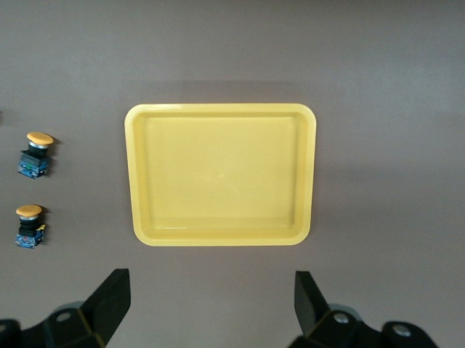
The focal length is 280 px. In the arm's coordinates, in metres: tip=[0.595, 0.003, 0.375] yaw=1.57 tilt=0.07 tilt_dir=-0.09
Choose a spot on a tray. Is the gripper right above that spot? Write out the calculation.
Tray: pixel (221, 172)
Going straight down, the gripper lands at: (227, 169)
Offset right in the image ≈ -0.011 m
Offset up in the image ≈ -0.005 m
Image right, in the arm's axes = (cos(yaw), sin(yaw)) = (cos(1.57), sin(1.57)) = (0.001, 1.000)
Image up, in the arm's axes = (-sin(yaw), cos(yaw)) = (-1.000, 0.001)
Move = offset right × image right + offset up × image up = -0.011 × (0.001, 1.000) + (-0.005) × (-1.000, 0.001) = (0.005, -0.011) m
Target = tip + move = (0.595, 0.003) + (0.005, -0.011) = (0.600, -0.008) m
Length of the move = √(0.005² + (-0.011)²) = 0.012 m
Lined up (within 0.02 m)? 0.012 < 0.02, so yes
